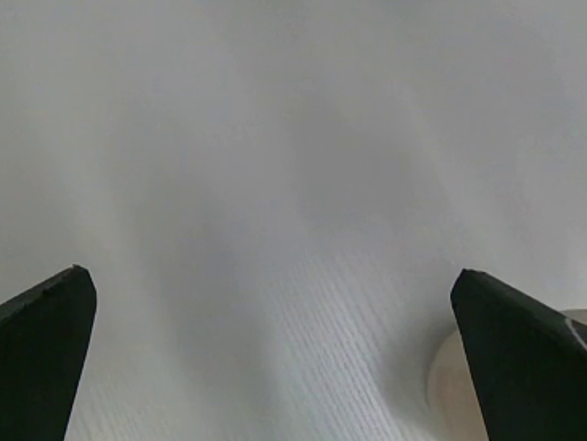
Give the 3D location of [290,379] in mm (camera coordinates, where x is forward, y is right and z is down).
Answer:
(323, -2, 81)

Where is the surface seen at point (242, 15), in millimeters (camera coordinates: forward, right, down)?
(355, -29, -117)

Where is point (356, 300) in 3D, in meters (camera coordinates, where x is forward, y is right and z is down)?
(0.334, 0.033, 0.042)

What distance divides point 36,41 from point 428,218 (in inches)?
9.32

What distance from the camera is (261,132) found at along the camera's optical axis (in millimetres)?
344

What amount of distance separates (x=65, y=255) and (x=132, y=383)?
74mm

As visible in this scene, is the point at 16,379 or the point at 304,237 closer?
the point at 16,379

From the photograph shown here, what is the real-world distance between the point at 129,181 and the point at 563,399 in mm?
273

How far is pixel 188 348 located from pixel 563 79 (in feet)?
0.87

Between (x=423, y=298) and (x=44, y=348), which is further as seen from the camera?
(x=423, y=298)

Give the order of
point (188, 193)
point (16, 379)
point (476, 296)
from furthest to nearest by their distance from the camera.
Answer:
point (188, 193), point (476, 296), point (16, 379)

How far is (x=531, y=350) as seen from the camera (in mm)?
107

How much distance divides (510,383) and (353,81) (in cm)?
26.2

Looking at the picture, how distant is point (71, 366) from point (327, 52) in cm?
26.5

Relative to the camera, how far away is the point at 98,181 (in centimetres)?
33.0

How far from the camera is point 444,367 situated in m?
0.30

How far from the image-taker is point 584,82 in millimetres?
372

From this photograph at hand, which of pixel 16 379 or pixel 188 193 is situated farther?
pixel 188 193

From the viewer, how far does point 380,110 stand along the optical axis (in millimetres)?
354

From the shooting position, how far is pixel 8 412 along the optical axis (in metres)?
0.10

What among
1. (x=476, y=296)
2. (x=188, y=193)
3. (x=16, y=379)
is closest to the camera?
(x=16, y=379)

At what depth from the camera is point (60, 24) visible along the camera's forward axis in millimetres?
342

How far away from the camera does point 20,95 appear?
333 millimetres
